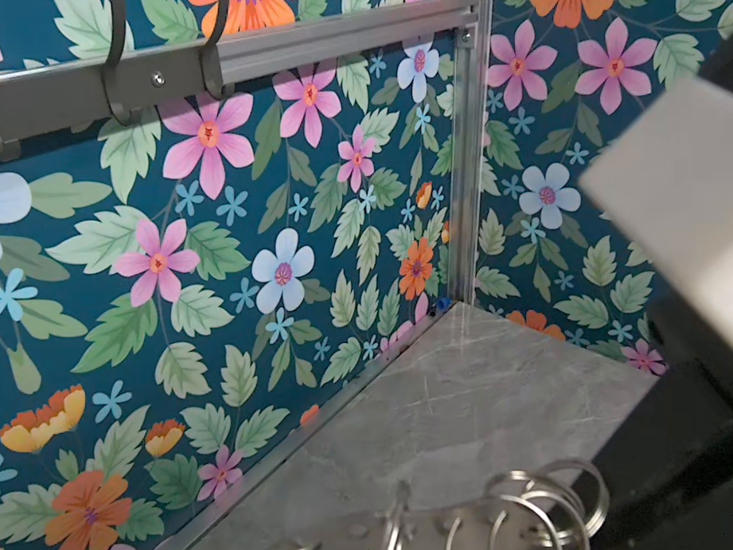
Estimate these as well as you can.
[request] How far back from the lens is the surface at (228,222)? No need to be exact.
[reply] 509 millimetres
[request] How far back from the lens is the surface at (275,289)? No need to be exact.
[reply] 578 millimetres
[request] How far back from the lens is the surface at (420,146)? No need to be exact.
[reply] 717 millimetres
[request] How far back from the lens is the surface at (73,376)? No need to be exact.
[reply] 428 millimetres
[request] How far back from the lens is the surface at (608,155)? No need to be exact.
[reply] 81 millimetres
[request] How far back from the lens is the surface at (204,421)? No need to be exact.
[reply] 543 millimetres
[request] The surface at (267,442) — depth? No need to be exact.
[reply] 621 millimetres
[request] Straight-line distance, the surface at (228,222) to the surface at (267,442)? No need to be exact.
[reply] 255 millimetres
